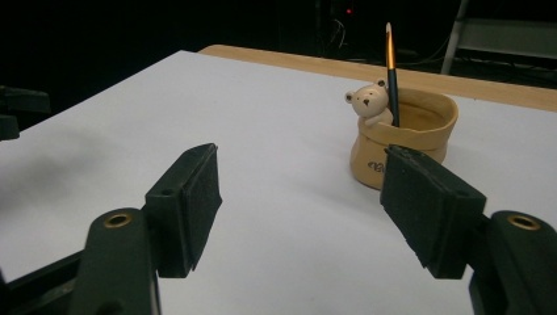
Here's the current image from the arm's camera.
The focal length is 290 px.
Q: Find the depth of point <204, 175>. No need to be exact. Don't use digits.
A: Nine centimetres
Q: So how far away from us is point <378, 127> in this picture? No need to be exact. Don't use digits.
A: Twenty-three centimetres
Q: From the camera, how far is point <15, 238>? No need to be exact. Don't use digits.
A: Thirty centimetres
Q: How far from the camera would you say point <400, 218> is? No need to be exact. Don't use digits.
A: Nine centimetres
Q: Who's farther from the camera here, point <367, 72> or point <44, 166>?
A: Point <367, 72>
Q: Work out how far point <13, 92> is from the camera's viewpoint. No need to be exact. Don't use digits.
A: Thirty-two centimetres
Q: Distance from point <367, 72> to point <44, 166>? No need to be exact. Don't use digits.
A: Fifty-two centimetres
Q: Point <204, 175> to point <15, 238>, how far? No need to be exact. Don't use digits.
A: Thirty-four centimetres
